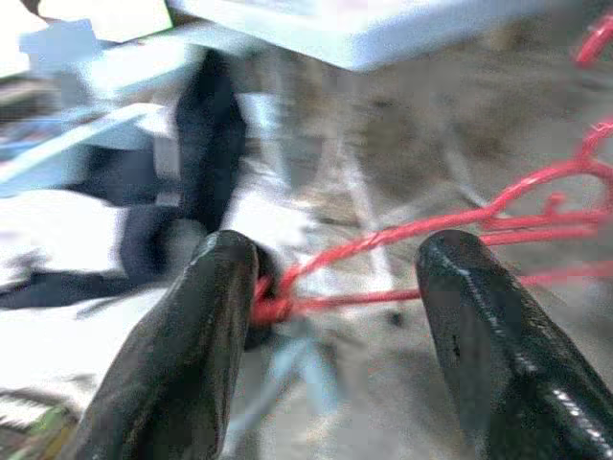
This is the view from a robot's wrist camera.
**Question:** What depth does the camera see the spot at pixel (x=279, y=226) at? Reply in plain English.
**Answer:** Estimated at 435 millimeters.

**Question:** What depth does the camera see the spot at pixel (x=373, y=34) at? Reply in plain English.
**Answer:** Estimated at 447 millimeters.

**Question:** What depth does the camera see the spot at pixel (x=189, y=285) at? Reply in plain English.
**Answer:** Estimated at 71 millimeters.

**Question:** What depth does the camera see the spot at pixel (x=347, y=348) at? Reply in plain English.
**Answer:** Estimated at 947 millimeters.

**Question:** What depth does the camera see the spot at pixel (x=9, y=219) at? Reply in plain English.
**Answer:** Estimated at 359 millimeters.

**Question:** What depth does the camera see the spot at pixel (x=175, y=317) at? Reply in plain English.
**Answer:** Estimated at 63 millimeters.

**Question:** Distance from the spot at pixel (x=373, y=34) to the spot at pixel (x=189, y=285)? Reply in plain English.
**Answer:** Looks like 454 millimeters.

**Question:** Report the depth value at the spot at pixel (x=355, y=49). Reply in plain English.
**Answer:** The depth is 450 millimeters.

